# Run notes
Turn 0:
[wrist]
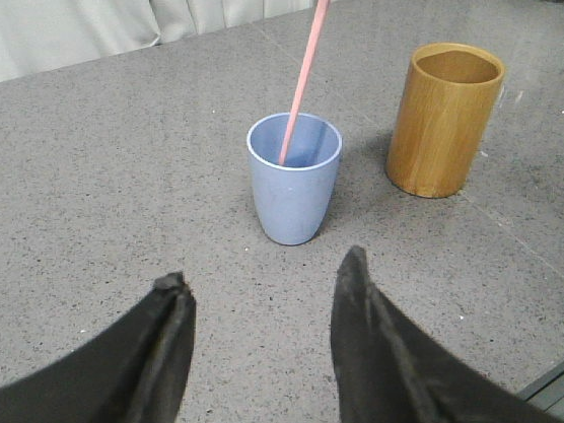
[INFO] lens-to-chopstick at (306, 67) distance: 349 millimetres
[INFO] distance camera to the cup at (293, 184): 390 millimetres
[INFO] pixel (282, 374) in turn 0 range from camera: 376 millimetres
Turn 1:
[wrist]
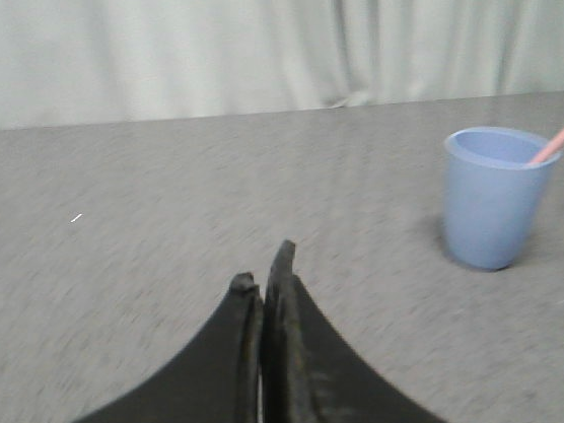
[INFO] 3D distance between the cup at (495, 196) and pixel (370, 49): 454 millimetres
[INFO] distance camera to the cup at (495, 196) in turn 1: 381 millimetres
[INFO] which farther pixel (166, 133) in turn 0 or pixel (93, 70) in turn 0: pixel (93, 70) in turn 0
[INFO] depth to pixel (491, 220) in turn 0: 492 millimetres
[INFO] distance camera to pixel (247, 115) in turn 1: 767 millimetres
